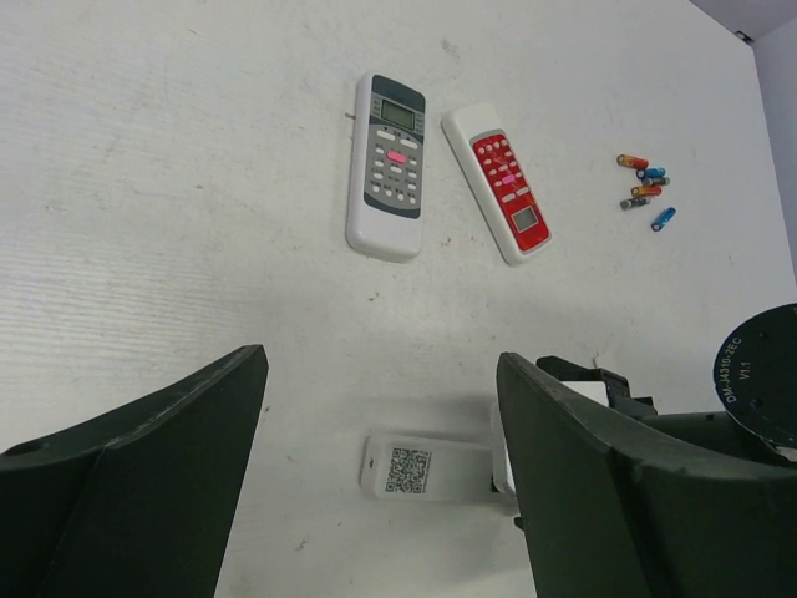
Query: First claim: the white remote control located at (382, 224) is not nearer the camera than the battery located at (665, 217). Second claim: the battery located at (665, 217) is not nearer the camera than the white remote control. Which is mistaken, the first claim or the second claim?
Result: the first claim
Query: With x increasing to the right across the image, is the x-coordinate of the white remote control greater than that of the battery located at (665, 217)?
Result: no
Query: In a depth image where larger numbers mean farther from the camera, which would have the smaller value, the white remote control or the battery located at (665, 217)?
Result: the white remote control
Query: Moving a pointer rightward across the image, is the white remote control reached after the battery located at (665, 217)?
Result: no
